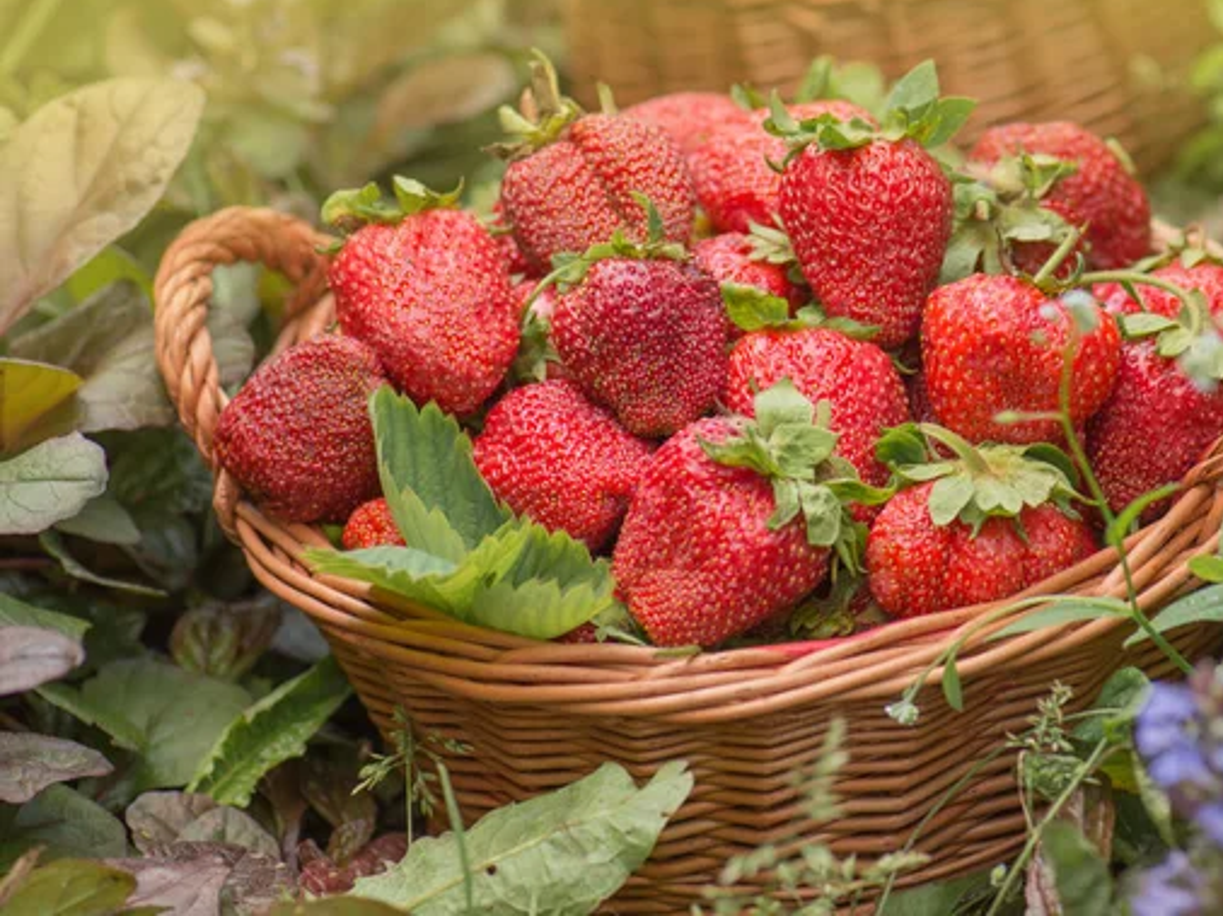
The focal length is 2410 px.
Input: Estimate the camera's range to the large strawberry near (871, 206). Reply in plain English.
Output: 49.5 centimetres, roughly.
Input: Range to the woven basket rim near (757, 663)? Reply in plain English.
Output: Close to 45.6 centimetres.
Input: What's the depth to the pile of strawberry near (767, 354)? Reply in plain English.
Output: It's about 49.6 centimetres away.
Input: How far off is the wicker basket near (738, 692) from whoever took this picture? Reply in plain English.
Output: 44.8 centimetres.
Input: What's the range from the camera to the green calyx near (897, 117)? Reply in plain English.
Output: Approximately 50.5 centimetres.
